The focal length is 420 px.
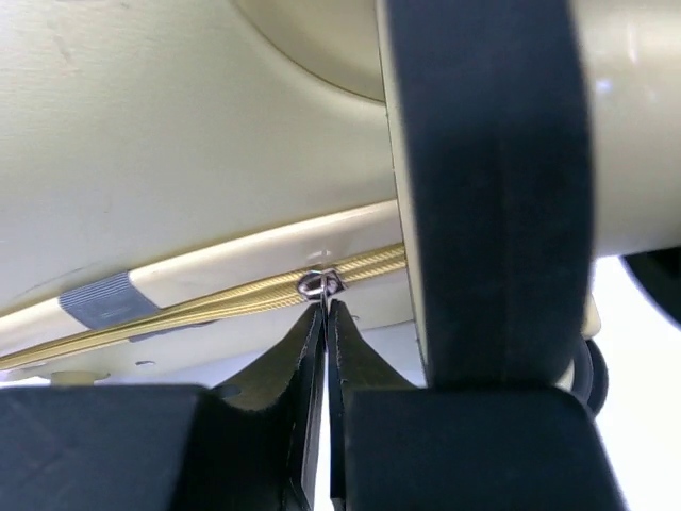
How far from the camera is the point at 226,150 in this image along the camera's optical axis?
0.096 meters

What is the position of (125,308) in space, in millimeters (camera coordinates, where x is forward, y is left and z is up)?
(146, 75, -16)

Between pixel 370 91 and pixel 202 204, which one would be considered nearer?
pixel 370 91

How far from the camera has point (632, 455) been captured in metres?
0.165

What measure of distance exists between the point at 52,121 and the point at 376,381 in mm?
86

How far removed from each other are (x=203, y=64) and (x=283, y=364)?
62 mm

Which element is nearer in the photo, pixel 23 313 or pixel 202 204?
pixel 202 204

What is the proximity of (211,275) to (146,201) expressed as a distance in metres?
0.032

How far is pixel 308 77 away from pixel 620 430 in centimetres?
18.0

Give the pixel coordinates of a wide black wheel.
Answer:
[484,192]

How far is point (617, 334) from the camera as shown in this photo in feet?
0.605

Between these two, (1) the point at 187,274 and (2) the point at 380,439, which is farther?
(1) the point at 187,274

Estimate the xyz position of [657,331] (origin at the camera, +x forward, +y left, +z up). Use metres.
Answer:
(0.179, -0.134, -0.030)

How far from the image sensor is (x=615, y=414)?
0.172 m

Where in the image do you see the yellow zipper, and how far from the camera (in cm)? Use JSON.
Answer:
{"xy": [213, 303], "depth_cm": 14.7}

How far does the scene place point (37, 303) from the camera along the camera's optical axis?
0.149 m

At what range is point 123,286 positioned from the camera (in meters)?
0.136

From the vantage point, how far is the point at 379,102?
8.9cm

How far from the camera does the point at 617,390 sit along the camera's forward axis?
175 millimetres
